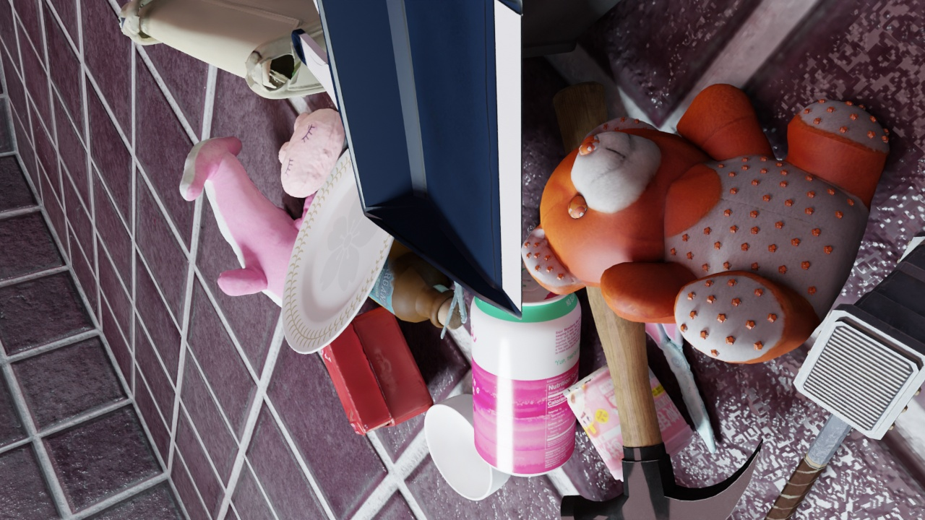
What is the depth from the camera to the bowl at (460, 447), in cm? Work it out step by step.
Edge pixels: (440, 402), (485, 498)
Physical span across the line of sight ≈ 10.8 cm
Apparent span = sqrt((485 - 440)^2 + (498 - 402)^2) = 106 px
Focal length ≈ 660 px
Distance = focal length * physical span / apparent span = 660 * 10.8 / 106 = 67.2 cm
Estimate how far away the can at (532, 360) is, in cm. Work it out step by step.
Edge pixels: (524, 269), (524, 477)
Physical span across the line of sight ≈ 17.3 cm
Apparent span = 477 - 269 = 208 px
Distance = focal length * physical span / apparent span = 660 * 17.3 / 208 = 54.9 cm
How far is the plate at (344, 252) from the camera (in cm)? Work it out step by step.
Edge pixels: (347, 151), (300, 353)
Physical span across the line of sight ≈ 21.2 cm
Apparent span = sqrt((347 - 300)^2 + (353 - 151)^2) = 207 px
Distance = focal length * physical span / apparent span = 660 * 21.2 / 207 = 67.6 cm
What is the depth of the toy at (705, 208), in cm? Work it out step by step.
Edge pixels: (554, 168), (847, 280)
Physical span across the line of sight ≈ 17.2 cm
Apparent span = sqrt((847 - 554)^2 + (280 - 168)^2) = 314 px
Distance = focal length * physical span / apparent span = 660 * 17.2 / 314 = 36.2 cm
